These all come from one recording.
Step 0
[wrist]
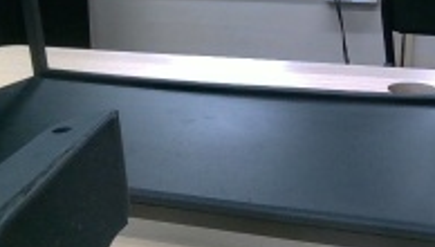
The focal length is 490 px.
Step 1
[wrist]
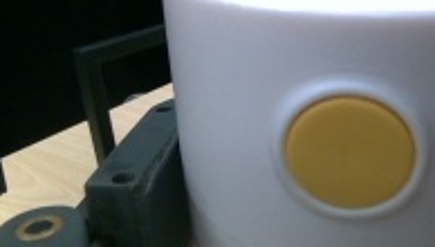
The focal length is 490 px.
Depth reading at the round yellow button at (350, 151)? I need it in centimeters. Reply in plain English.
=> Measured from the camera, the round yellow button at (350, 151) is 5.1 centimeters away.
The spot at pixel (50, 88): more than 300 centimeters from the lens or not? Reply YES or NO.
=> NO
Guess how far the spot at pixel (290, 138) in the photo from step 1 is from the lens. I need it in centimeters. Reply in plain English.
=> The z-distance from the camera to the spot at pixel (290, 138) in the photo from step 1 is 5.3 centimeters.
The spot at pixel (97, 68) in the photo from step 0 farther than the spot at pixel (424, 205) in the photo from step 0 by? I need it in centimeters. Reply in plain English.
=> The distance from the camera to the spot at pixel (97, 68) in the photo from step 0 exceeds that to the spot at pixel (424, 205) in the photo from step 0 by 36.6 centimeters.
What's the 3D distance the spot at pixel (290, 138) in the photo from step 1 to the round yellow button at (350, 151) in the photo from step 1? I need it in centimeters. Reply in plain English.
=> In the real scene, the spot at pixel (290, 138) in the photo from step 1 and the round yellow button at (350, 151) in the photo from step 1 are separated by 0.7 centimeters, point to point.
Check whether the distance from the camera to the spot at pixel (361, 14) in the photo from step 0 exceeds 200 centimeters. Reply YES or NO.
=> NO
